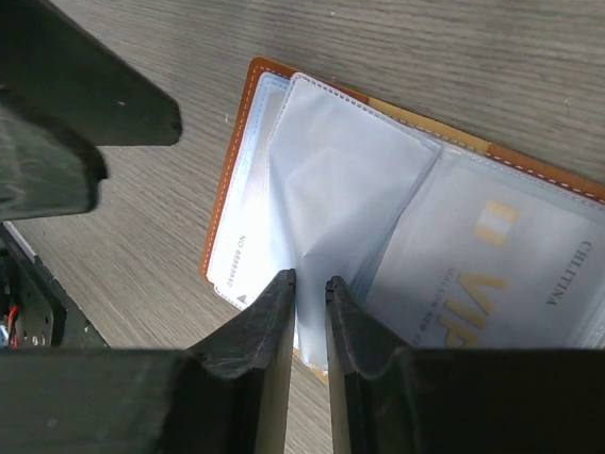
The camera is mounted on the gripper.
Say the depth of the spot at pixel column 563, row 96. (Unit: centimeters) ~10.6 centimeters.
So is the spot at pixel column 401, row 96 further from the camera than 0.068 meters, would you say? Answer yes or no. Yes.
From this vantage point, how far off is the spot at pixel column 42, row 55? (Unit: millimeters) ~135 millimeters.
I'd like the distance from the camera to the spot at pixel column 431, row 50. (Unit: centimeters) ~12.8 centimeters.
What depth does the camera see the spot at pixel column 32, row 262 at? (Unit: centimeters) ~36.7 centimeters.
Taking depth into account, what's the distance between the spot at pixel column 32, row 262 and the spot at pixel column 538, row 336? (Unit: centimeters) ~39.5 centimeters.
